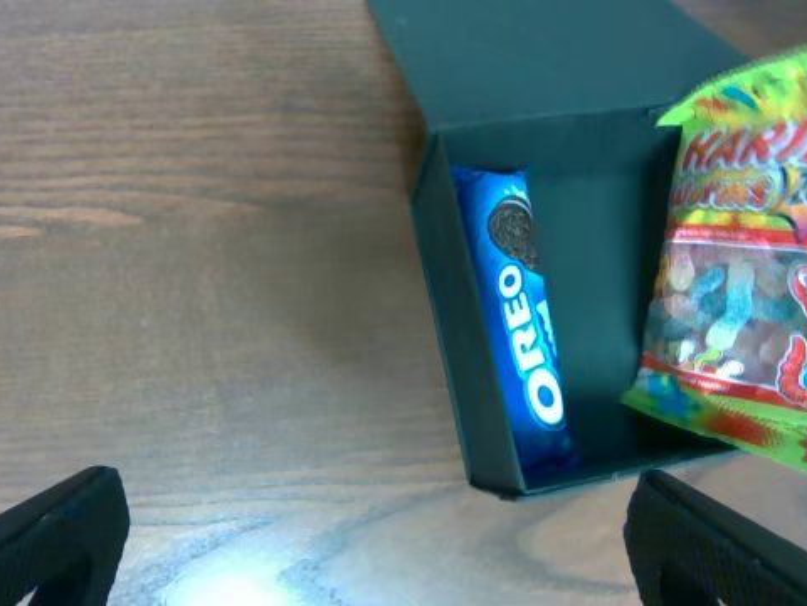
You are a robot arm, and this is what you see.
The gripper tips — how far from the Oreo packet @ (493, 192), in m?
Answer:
0.245 m away.
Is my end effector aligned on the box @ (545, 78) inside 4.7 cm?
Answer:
no
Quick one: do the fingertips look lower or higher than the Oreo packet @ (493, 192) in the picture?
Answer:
The fingertips are lower in the picture.
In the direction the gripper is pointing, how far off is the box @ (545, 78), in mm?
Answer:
270 mm in the pointing direction.
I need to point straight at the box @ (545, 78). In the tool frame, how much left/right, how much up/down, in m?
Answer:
You'd move 0.101 m right and 0.051 m up.
